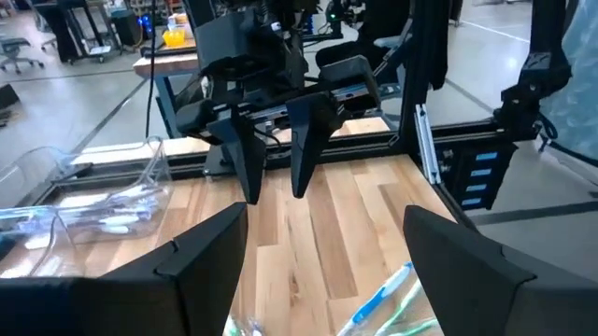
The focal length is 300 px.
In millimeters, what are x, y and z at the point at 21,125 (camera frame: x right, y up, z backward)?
(-2891, 465, -3091)

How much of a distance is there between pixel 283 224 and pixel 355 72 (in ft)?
1.085

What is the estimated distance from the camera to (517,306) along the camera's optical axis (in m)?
0.058

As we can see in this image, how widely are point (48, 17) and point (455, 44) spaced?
5.939 metres

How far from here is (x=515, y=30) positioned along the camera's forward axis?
4272 mm

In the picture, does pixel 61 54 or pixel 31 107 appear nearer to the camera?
pixel 31 107

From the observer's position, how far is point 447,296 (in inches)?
3.19

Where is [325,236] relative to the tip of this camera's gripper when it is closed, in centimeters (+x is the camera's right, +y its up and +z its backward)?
(2.8, -8.4, -36.1)

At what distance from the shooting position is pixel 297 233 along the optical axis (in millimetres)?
479

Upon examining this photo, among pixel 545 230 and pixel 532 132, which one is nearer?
pixel 532 132

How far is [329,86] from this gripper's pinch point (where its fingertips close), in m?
0.151

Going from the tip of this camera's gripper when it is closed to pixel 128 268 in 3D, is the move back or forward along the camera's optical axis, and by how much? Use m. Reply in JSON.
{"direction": "back", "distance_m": 0.045}

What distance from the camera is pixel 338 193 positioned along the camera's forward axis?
0.553 meters

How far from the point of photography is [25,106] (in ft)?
11.586

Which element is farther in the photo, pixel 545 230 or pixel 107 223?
pixel 545 230

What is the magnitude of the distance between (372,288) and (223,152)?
1.290ft

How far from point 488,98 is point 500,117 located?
99.81 inches

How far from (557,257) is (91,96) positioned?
4.566 metres

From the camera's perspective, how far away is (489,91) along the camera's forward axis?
2.880 metres

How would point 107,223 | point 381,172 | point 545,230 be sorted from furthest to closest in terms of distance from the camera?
point 545,230
point 381,172
point 107,223

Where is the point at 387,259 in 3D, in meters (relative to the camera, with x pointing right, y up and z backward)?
(0.121, -0.126, -0.424)

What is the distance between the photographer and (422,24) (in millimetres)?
497

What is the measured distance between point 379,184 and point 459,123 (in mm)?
277

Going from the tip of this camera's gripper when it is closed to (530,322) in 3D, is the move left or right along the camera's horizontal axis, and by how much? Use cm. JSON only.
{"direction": "right", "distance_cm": 3.3}

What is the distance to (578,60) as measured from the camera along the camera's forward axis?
1720mm

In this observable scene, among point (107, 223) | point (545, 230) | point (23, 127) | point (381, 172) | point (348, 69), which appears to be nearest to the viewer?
point (348, 69)

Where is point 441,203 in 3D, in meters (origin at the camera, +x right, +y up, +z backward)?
(0.238, -0.055, -0.511)
